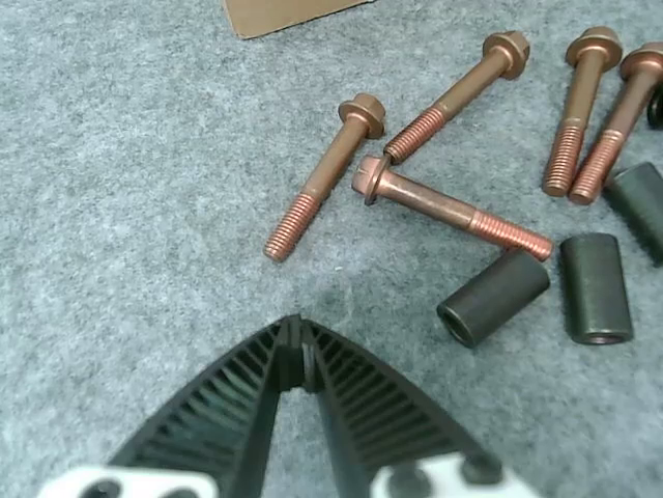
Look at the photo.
(1) What width must the gripper clear to close on the sleeve @ (493, 296)?
Solution: Best guess: 0.017 m.
(2) For my depth test, please say which of the sleeve @ (493, 296) and the bolt @ (326, 176) is the farther object.
Solution: The bolt, by depth.
(3) Need to know how long the sleeve @ (493, 296) is before moving on.
Solution: It measures roughly 0.037 m.
